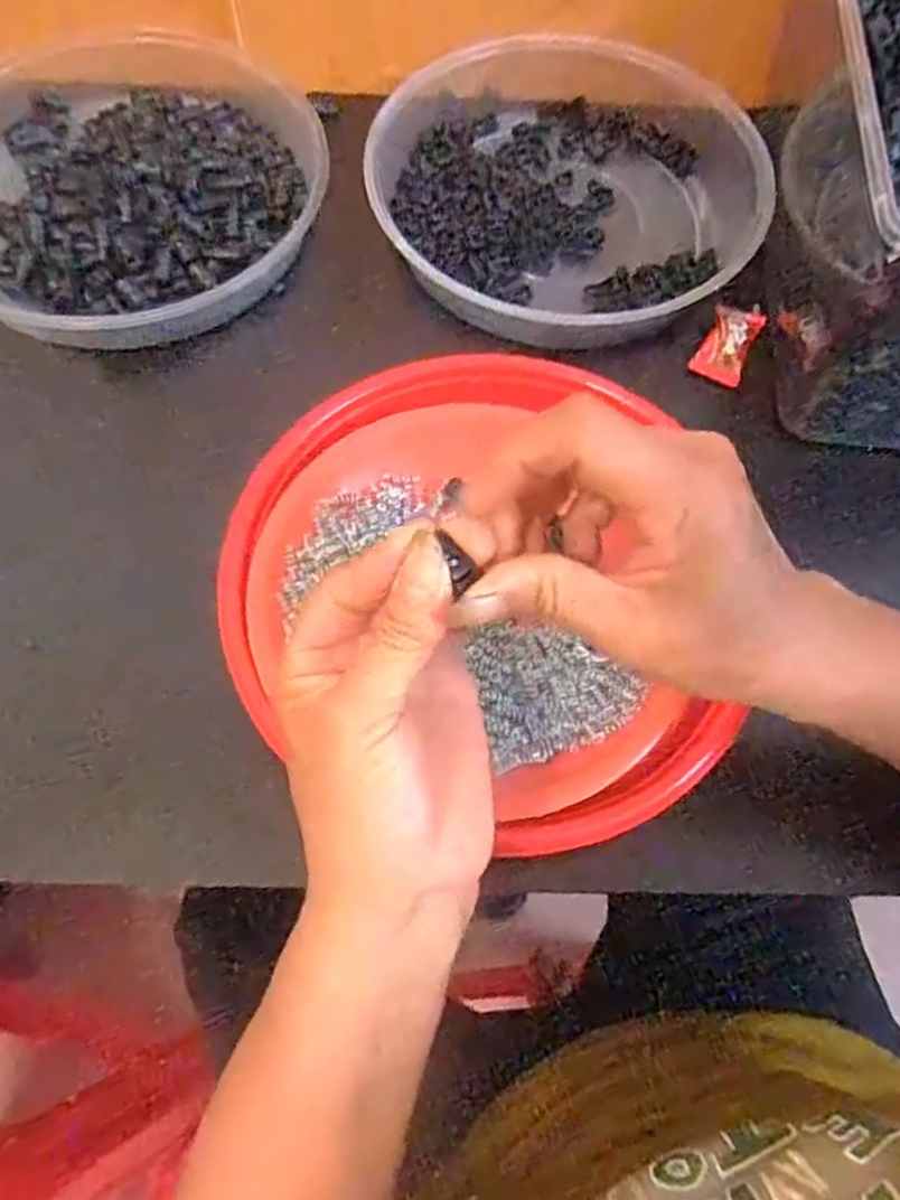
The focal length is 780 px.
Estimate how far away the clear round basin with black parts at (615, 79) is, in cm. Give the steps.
Edges: (363, 186), (776, 186)
Actual size ≈ 24.6 cm
Size in the image = 776 − 363 = 413 px
Distance = focal length × actual size ÷ size in the image = 780 × 24.6 ÷ 413 = 46.5 cm
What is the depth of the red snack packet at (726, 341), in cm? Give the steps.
Edges: (756, 309), (722, 387)
Actual size ≈ 4.7 cm
Size in the image = √((756 − 722)² + (387 − 309)²) = 85 px
Distance = focal length × actual size ÷ size in the image = 780 × 4.7 ÷ 85 = 43.1 cm
